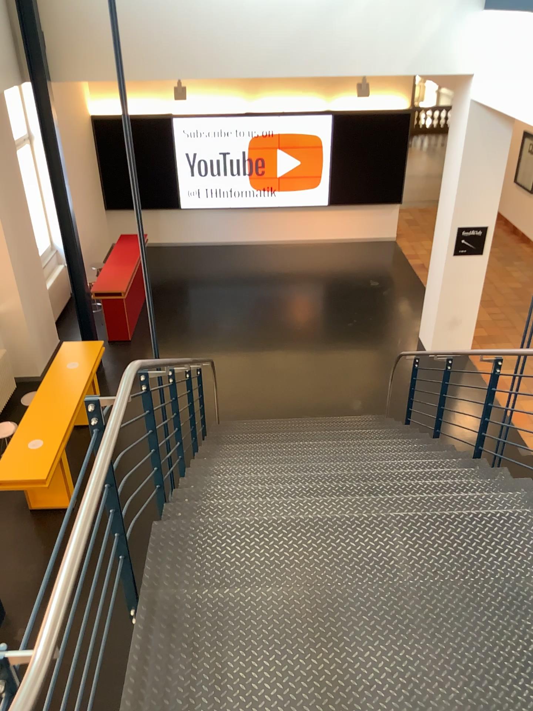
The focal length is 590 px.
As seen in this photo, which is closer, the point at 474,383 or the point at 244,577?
the point at 244,577

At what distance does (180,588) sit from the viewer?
2482 millimetres

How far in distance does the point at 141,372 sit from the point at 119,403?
987mm

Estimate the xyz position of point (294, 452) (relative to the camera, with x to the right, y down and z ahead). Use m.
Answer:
(0.22, 0.78, 4.40)

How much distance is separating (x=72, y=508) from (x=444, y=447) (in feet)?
12.4

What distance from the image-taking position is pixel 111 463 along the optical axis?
7.83 ft

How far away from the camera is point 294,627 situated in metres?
2.32

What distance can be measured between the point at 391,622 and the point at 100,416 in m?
1.43

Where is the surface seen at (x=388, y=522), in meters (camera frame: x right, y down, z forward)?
(0.60, 0.85, 2.86)

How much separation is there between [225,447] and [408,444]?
5.01 feet

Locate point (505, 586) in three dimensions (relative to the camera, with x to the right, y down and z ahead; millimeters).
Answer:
(1011, 1003, 2477)

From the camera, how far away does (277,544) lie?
269 centimetres

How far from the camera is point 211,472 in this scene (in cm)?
376

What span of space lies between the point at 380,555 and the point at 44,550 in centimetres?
153

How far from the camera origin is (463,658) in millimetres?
2209

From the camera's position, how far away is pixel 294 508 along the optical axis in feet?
9.89

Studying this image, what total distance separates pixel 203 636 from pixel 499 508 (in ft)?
5.11

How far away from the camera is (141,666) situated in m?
2.19

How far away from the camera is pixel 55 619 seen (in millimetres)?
1311
